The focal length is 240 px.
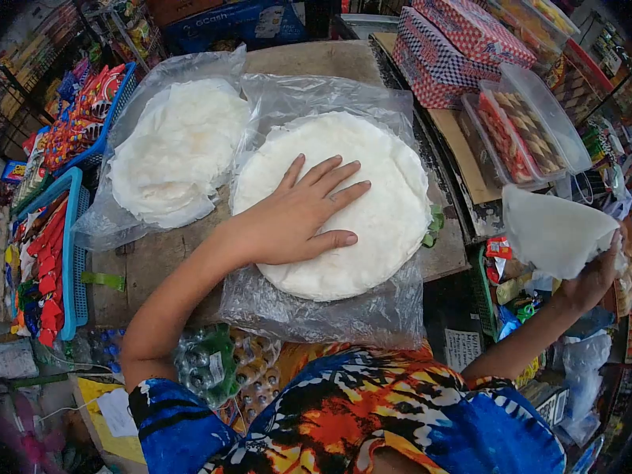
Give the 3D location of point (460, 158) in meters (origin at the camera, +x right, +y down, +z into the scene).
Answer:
(0.223, -0.123, 0.313)

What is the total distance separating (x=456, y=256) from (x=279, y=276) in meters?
0.238

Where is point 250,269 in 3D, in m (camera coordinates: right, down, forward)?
(-0.076, 0.038, 0.274)

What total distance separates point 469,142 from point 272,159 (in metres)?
0.313

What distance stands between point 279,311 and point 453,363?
808 mm

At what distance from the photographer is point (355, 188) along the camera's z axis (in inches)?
10.32

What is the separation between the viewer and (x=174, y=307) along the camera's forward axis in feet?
0.654

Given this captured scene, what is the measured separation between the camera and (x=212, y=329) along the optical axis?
50.8 centimetres

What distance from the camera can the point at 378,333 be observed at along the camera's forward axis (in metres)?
0.270

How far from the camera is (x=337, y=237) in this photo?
9.84 inches

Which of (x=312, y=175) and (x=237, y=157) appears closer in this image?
(x=312, y=175)

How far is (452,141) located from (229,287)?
1.263 feet

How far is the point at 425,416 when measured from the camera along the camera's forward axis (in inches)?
5.61

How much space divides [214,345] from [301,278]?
395 mm

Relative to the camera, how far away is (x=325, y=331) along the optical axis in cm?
28.8

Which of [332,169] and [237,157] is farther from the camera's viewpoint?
[237,157]

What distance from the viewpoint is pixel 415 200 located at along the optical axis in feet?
0.918

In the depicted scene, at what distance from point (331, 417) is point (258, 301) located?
0.153 meters

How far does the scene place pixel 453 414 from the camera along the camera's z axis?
0.448 feet

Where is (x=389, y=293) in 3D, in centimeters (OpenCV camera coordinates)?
(8.8, 6.7, 27.5)
